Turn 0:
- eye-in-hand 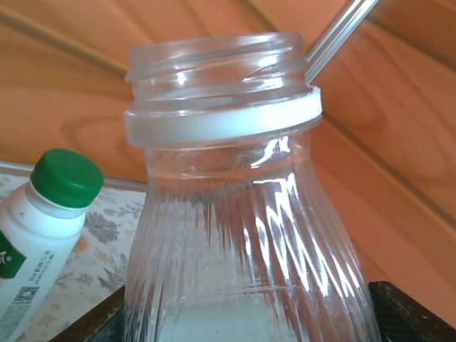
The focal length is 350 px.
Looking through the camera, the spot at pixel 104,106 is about 0.57 m away.
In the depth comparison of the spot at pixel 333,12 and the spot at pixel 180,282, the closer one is the spot at pixel 180,282.
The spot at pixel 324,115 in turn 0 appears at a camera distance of 0.72 m.
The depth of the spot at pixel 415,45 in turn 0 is 0.63 m.
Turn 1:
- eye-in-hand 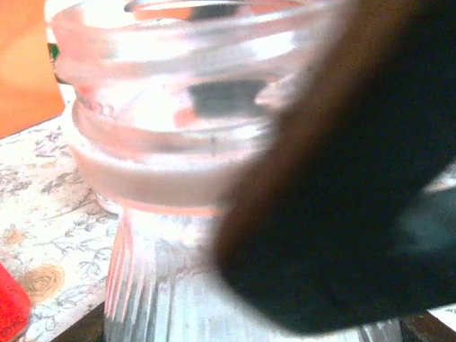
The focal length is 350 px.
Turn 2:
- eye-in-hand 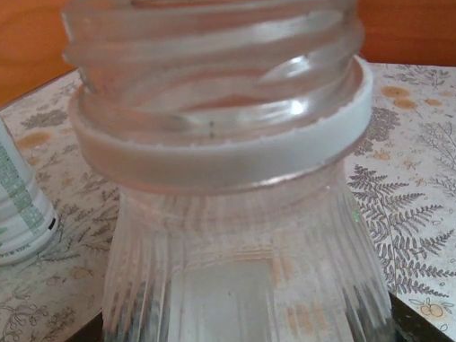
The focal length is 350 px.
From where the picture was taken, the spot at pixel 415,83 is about 0.50 m away.
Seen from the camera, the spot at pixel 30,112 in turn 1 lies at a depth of 0.53 m.
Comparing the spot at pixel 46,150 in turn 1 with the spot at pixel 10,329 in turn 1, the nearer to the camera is the spot at pixel 10,329 in turn 1.
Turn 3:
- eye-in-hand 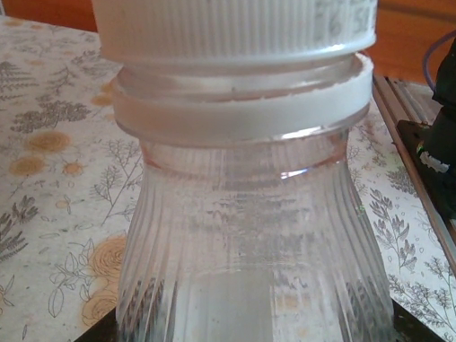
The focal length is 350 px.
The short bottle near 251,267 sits 0.07 m from the camera.
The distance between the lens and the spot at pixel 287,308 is 0.06 m.
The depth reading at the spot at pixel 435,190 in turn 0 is 0.58 m.
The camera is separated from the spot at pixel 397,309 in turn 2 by 0.07 m.
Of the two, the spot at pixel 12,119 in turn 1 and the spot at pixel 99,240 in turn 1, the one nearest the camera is the spot at pixel 99,240 in turn 1.
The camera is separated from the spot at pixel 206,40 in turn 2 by 0.24 m.
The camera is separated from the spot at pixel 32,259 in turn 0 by 0.23 m.
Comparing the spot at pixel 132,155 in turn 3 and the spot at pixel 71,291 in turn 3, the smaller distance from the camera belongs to the spot at pixel 71,291 in turn 3.
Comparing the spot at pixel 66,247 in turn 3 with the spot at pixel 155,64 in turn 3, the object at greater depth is the spot at pixel 66,247 in turn 3.
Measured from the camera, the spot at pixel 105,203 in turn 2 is 0.33 m away.
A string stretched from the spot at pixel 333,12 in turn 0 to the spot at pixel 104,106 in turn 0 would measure 0.47 m.
